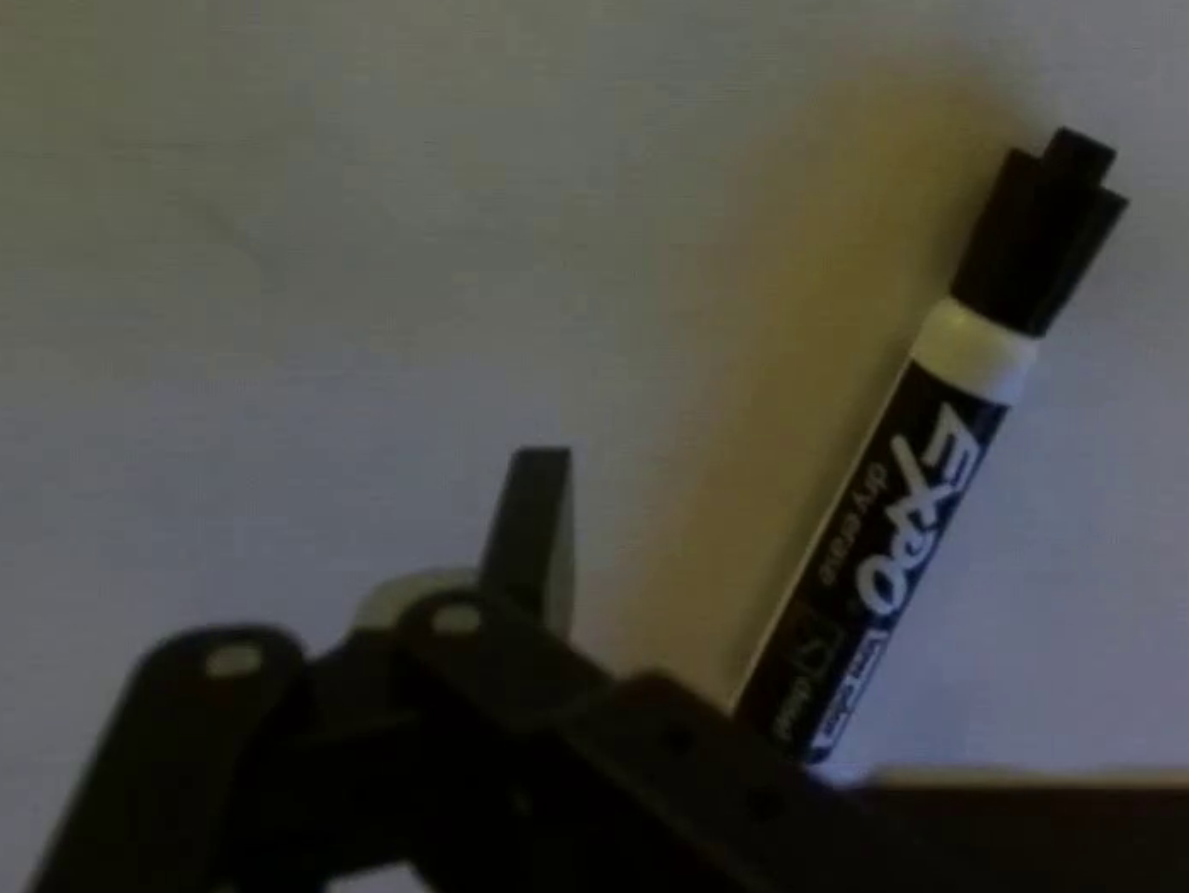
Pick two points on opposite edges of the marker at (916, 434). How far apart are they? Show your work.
Actual size ≈ 1.7 cm
Opposite edges: (879, 415), (978, 465)
Apparent size = √((978 − 879)² + (465 − 415)²) = 111 px
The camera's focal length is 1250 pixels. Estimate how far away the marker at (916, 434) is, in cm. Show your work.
Distance from the camera = focal length × actual size / apparent size = 1250 × 1.7 / 111 = 19.1 cm
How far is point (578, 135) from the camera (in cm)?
18.7
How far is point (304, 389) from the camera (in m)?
0.20
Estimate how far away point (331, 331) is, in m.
0.20
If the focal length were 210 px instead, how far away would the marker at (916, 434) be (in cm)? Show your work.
Distance from the camera = focal length × actual size / apparent size = 210 × 1.7 / 111 = 3.2 cm
